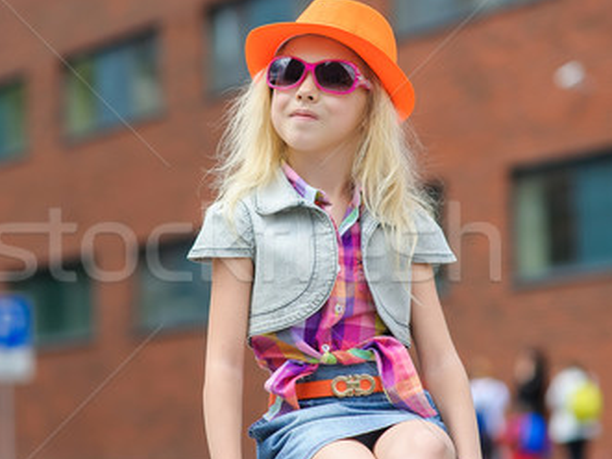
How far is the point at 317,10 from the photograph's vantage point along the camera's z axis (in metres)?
3.39

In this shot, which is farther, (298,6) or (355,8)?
(298,6)

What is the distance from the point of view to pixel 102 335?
89.0 ft

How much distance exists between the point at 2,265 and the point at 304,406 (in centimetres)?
2709

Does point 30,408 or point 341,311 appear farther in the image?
point 30,408

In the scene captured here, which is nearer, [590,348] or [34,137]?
[590,348]

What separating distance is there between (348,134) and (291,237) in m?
0.29

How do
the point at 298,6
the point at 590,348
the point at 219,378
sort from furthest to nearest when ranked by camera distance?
the point at 298,6
the point at 590,348
the point at 219,378

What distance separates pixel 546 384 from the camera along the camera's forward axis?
1746 centimetres

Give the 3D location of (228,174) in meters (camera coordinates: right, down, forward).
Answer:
(-0.18, -0.12, 3.56)

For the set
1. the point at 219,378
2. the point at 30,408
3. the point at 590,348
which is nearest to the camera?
the point at 219,378

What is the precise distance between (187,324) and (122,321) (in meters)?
1.88

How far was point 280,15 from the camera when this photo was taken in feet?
79.3

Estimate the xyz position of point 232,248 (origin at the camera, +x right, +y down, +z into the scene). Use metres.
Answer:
(-0.15, 0.04, 3.29)

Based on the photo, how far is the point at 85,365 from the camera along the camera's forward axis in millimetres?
27471

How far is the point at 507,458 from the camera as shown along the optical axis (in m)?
19.1

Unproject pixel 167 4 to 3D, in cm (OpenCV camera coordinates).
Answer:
(-228, -370, 2581)

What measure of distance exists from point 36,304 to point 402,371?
86.7ft

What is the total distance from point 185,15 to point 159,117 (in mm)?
1741

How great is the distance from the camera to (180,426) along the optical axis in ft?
82.9

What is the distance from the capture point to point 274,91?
3.41 m

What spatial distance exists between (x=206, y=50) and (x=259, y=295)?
72.8 feet

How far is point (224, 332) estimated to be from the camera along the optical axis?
3283 mm
